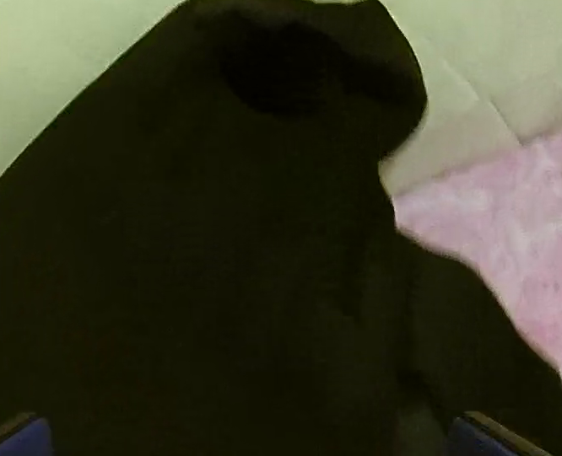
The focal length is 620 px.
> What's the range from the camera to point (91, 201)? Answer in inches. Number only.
14.6
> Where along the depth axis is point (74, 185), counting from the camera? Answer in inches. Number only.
14.6
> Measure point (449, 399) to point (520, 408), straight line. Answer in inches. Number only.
2.0
